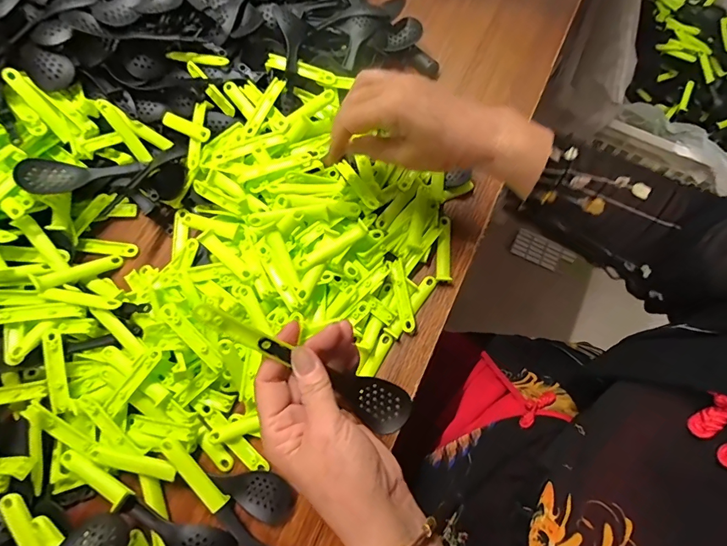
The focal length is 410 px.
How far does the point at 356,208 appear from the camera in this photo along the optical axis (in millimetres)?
424

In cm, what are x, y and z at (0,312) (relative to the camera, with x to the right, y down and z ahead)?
(-32.9, 3.8, 40.7)

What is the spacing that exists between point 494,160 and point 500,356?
26.5 cm

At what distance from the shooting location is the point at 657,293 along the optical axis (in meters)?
0.350

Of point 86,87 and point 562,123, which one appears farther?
point 562,123

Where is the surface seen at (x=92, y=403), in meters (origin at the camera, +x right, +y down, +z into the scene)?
(-0.242, 0.119, 0.388)

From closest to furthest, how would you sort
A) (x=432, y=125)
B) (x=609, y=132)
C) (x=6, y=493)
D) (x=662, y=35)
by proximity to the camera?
(x=432, y=125) → (x=6, y=493) → (x=609, y=132) → (x=662, y=35)

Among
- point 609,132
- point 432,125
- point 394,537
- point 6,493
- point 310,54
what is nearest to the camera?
point 394,537

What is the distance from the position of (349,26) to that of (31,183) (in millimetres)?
370

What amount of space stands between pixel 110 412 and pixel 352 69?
0.426 meters

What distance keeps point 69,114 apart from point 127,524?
397mm

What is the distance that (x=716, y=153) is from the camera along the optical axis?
2.382 feet

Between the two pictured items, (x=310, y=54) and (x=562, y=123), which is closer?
(x=310, y=54)

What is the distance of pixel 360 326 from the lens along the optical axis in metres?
0.409

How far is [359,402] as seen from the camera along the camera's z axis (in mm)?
324

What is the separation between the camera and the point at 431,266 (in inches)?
16.80

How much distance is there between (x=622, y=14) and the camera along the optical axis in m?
0.819

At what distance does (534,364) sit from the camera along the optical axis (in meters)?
0.468

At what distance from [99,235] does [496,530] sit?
0.497 meters

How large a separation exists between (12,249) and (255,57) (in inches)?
12.32

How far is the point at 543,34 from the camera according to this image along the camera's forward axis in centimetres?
51.3

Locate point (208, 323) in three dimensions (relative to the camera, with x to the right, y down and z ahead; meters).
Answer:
(-0.099, 0.034, 0.275)
